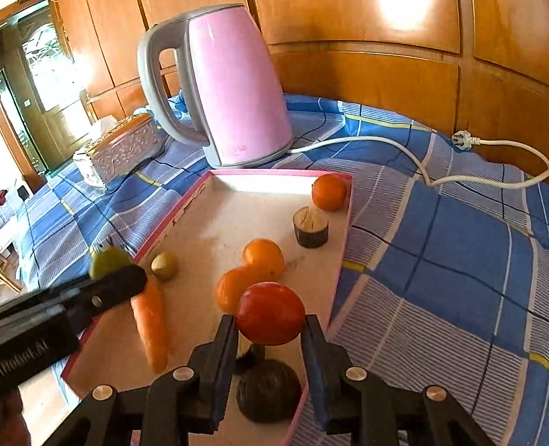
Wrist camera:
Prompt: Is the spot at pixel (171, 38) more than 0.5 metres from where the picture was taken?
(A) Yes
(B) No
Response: B

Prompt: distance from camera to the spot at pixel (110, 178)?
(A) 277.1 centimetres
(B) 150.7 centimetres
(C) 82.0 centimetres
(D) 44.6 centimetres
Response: D

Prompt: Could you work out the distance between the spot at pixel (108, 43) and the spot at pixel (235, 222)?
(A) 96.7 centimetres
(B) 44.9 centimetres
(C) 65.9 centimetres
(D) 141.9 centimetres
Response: A

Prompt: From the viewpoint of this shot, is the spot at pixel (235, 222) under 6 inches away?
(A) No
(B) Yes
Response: A

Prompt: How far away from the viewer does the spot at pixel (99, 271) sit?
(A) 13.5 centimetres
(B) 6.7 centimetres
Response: A

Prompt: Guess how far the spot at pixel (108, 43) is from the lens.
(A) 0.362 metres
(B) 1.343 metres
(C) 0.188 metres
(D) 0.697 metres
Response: D

